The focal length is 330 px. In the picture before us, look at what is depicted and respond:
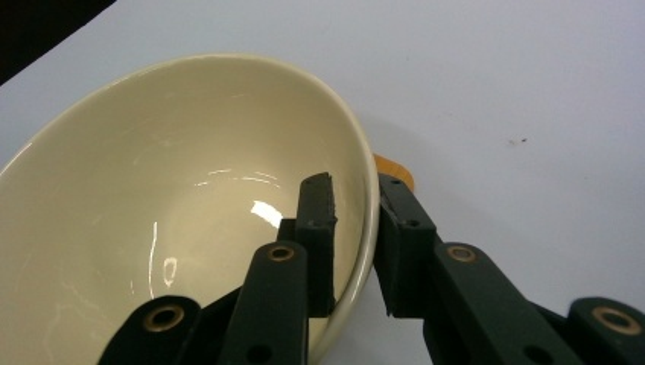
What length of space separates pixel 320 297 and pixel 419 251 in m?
0.02

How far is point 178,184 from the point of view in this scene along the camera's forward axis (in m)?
0.15

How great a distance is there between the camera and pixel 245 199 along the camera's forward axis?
0.522 ft

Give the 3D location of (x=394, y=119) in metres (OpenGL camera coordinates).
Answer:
(0.040, 0.035, -0.183)

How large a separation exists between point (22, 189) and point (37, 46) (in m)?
1.03

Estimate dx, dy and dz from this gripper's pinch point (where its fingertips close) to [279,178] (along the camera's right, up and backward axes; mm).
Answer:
(-29, 8, -42)

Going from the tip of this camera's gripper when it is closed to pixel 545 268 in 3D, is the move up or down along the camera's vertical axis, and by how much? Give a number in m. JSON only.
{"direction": "down", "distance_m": 0.028}

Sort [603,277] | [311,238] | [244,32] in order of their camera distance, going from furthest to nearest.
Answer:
[244,32] > [603,277] > [311,238]

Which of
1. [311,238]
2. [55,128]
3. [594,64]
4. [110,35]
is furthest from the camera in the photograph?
[110,35]

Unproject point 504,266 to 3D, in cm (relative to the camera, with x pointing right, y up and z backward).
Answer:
(7.5, -3.5, -13.6)

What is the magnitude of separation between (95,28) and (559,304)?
0.37m

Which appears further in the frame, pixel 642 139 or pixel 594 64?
pixel 594 64

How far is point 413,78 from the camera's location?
0.20 metres

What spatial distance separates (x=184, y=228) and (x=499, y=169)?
151 mm

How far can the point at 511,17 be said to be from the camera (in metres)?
0.21

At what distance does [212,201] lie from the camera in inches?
6.20

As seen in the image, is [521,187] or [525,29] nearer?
[521,187]

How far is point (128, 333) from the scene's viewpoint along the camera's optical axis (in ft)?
0.16

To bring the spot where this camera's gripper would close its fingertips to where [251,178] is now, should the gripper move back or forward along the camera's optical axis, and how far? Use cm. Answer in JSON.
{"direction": "forward", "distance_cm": 4.6}

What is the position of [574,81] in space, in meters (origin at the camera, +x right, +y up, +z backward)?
(0.138, 0.055, -0.179)

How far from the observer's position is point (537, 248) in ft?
0.45

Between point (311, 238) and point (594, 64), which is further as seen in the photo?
point (594, 64)

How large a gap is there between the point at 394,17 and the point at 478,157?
0.405 ft

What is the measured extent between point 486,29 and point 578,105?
7.5 cm

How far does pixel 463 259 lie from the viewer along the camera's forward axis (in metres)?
0.07

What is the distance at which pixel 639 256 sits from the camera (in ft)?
0.43

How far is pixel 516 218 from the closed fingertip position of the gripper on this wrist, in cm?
8.5
